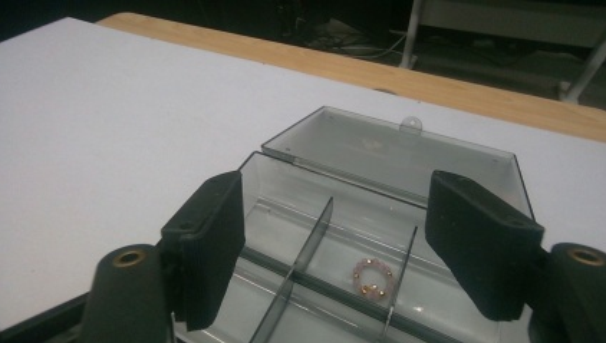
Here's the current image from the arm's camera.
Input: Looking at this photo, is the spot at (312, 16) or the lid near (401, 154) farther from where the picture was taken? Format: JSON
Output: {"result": "spot at (312, 16)"}
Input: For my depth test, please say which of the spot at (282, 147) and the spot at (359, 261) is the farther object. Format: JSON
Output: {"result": "spot at (282, 147)"}
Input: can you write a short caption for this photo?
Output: a gripper reaches over an open, clear divided box with a small beaded ring inside.
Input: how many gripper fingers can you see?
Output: there are two gripper fingers in view.
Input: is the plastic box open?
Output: yes, its lid is flipped back.
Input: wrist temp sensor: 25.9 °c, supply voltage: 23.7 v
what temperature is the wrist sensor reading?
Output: 25.9 °c
